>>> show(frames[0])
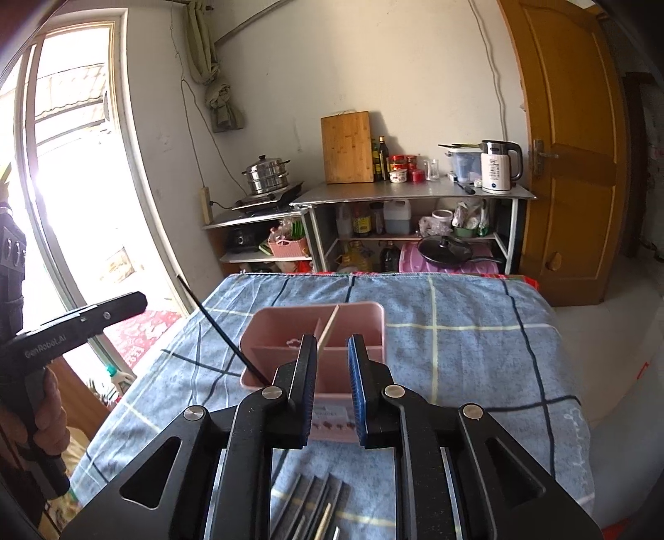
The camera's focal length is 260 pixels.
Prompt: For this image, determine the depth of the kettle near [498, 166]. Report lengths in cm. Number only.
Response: 84.6

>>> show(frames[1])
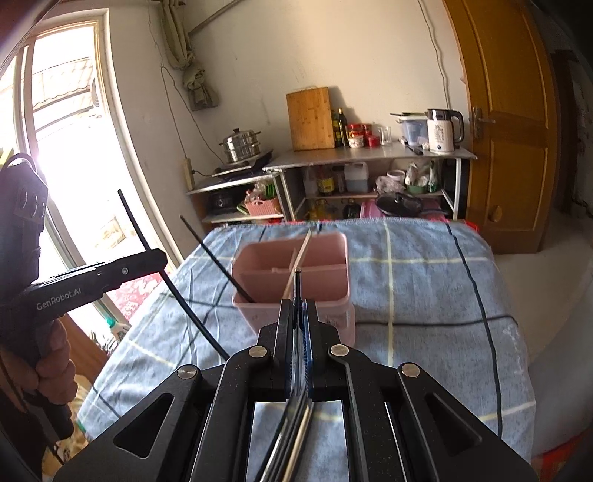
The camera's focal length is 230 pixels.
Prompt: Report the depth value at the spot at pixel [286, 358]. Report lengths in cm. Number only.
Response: 8.0

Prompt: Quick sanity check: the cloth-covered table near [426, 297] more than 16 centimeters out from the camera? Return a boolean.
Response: True

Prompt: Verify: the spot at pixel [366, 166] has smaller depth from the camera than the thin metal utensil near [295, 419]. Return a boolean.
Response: False

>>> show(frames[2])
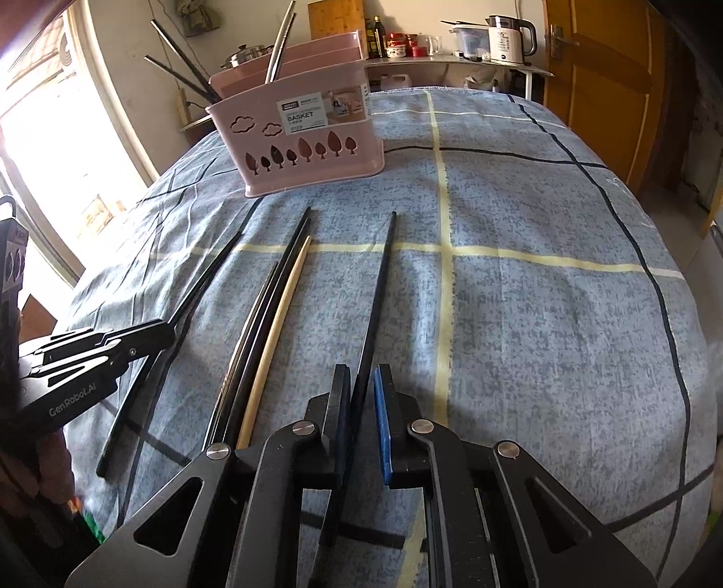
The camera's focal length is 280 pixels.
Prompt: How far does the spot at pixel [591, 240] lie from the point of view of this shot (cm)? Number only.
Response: 14.5

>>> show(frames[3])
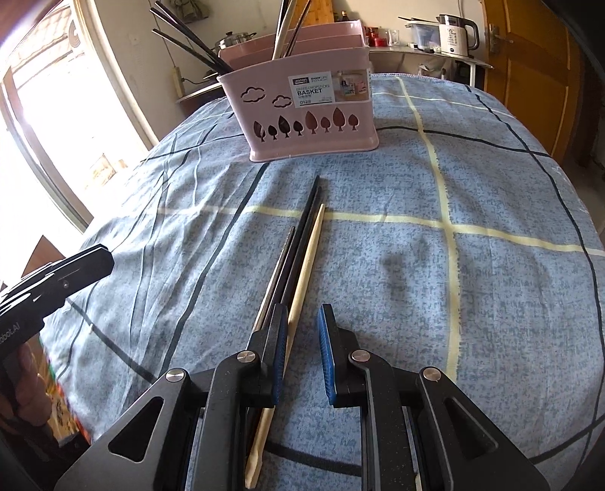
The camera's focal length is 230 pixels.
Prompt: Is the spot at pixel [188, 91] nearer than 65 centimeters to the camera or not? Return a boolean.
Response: False

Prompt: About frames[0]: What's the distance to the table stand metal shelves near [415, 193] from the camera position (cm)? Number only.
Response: 108.1

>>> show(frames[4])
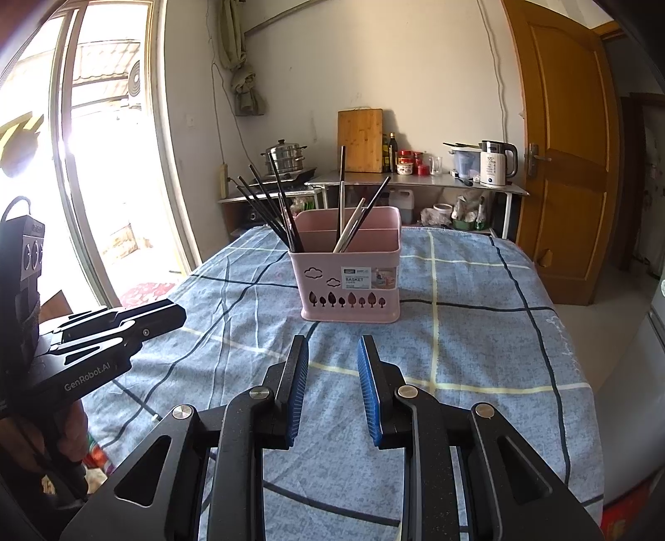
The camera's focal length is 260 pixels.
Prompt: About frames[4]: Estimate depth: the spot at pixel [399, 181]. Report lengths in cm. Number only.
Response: 122.9

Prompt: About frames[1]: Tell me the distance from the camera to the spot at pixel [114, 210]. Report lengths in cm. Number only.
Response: 302.0

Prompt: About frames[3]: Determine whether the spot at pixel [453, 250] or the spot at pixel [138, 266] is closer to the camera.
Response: spot at pixel [453, 250]

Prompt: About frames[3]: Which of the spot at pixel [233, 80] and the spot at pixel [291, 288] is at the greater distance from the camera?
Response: spot at pixel [233, 80]

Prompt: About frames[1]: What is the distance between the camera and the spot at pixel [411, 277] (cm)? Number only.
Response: 37.9

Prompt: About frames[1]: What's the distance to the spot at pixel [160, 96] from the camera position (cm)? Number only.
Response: 111.3

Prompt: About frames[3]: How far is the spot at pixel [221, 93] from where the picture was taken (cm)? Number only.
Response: 120.6

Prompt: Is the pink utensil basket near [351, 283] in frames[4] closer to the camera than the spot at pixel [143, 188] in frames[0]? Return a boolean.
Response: True

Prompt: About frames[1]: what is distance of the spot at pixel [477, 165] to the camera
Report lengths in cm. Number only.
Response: 93.0

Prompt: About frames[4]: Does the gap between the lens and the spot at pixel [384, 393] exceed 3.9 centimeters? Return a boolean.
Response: True

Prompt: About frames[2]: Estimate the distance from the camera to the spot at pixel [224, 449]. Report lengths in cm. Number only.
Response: 6.7

